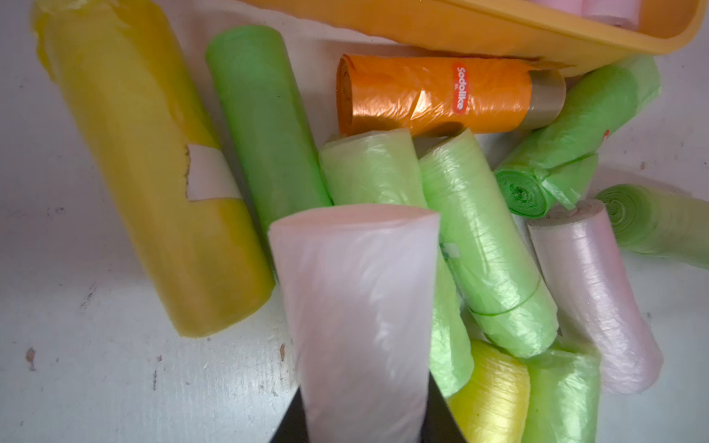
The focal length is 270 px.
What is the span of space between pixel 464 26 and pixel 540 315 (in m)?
0.162

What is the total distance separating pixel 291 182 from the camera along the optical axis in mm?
135

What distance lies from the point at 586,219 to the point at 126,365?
0.950 ft

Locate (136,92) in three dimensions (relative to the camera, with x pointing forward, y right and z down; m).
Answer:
(0.111, -0.088, -0.049)

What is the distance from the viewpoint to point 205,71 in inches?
6.17

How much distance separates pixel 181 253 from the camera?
118 millimetres

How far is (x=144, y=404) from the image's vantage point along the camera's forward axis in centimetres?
15.3

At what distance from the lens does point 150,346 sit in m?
0.153

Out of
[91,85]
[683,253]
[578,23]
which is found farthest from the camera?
[683,253]

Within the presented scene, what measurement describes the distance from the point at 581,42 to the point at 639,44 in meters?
0.031

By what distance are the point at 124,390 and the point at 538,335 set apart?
23.7 cm

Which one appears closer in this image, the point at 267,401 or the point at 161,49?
the point at 161,49

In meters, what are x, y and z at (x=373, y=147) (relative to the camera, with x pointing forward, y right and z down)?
(0.130, 0.009, -0.034)

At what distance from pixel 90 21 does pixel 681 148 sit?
18.23 inches

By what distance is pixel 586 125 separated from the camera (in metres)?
0.181

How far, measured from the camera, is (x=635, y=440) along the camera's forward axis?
25.4 centimetres

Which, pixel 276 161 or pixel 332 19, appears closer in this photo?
pixel 276 161

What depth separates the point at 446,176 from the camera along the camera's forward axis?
0.493ft

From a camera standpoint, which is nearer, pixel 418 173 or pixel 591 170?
pixel 418 173

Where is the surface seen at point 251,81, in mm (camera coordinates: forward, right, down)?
(129, -49, -62)

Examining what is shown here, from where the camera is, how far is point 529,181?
6.92 inches

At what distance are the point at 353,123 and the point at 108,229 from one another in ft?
0.462

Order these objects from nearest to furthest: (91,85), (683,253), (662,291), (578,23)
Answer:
(91,85) → (578,23) → (683,253) → (662,291)
